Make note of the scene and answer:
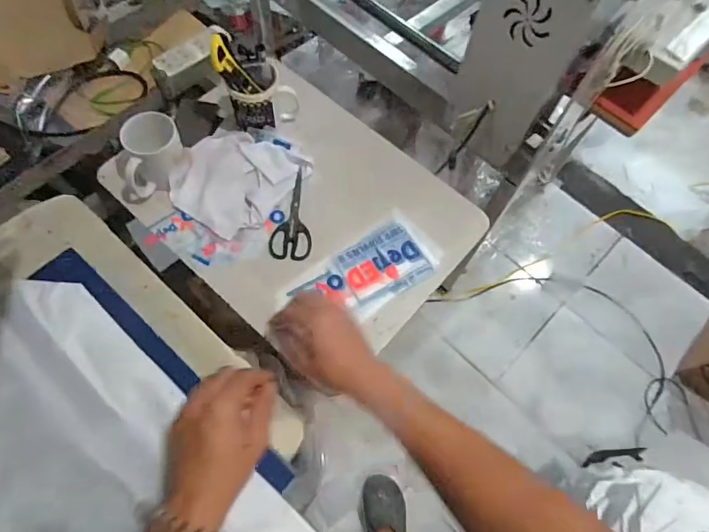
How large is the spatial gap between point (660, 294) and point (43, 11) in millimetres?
1858

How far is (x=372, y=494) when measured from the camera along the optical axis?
3.968ft

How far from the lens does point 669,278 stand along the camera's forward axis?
153.7cm

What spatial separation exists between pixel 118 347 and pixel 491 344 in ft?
3.961

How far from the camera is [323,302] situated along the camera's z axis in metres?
0.506

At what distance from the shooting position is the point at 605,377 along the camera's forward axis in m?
1.417

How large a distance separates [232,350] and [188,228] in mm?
215

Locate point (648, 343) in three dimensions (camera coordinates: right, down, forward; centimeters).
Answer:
(92.5, 24.4, 142.6)

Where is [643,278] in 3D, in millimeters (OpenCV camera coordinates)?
(997, 43, 1564)

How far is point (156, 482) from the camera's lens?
0.451 metres

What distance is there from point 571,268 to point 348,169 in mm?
1153

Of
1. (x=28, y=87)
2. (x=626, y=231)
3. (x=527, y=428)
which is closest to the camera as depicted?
(x=28, y=87)

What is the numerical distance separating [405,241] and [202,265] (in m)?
0.313

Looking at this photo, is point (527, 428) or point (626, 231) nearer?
point (527, 428)

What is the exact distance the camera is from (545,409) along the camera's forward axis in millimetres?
1405

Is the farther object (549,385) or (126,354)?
(549,385)

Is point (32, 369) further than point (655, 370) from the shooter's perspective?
No

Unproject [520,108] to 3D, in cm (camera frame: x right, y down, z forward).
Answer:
(27.6, -26.3, 75.4)

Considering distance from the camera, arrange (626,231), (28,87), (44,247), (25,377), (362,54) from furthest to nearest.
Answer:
(626,231), (362,54), (28,87), (44,247), (25,377)

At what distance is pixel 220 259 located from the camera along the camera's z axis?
26.98 inches

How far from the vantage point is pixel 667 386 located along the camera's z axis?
139.2 cm

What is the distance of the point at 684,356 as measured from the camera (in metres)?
1.462

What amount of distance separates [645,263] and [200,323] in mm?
1535
